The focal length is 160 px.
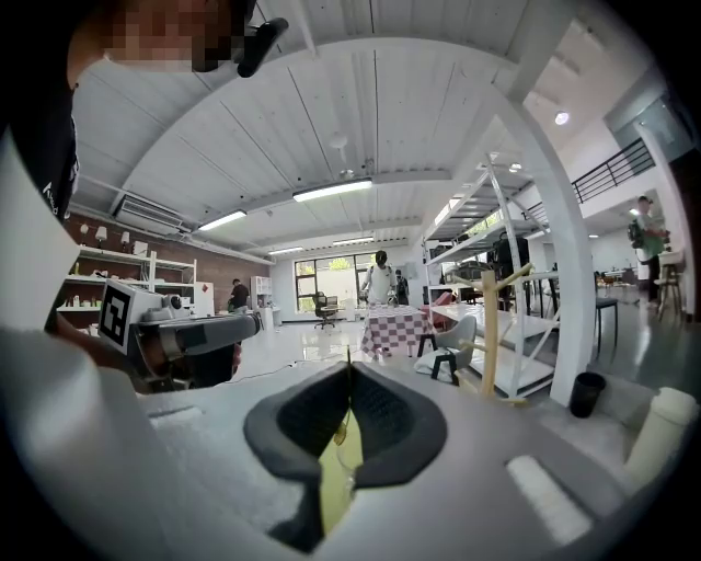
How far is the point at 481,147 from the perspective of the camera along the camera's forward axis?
4.751ft

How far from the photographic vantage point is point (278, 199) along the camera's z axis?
260.8cm

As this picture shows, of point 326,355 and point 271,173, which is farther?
point 326,355

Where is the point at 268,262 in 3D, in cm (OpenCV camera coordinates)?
(-276.5, -55.7, 518.4)

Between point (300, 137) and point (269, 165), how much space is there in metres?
0.67

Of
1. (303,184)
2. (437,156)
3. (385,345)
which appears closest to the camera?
(385,345)

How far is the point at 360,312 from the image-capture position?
561.1 cm

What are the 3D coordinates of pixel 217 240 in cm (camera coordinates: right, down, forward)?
(-394.9, -113.6, 402.7)

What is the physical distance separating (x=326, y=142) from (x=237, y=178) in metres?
1.50

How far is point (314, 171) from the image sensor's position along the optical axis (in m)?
2.25

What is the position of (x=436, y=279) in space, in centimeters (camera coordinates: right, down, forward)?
(327.4, 3.5, 596.6)

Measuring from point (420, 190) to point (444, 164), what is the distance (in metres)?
0.75

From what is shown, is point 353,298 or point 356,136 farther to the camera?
point 353,298

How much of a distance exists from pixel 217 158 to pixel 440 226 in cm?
322.6

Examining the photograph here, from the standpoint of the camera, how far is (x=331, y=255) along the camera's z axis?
17.481 feet

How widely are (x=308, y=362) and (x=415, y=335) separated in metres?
1.81

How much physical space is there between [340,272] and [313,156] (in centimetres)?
370.3

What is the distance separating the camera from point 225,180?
2.00 metres

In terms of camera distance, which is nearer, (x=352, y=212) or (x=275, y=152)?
(x=275, y=152)

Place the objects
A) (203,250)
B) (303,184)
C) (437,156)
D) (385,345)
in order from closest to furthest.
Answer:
1. (385,345)
2. (437,156)
3. (303,184)
4. (203,250)

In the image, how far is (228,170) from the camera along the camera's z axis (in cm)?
182.4

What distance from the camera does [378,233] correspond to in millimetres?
5113

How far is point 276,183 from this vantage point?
237.3 centimetres
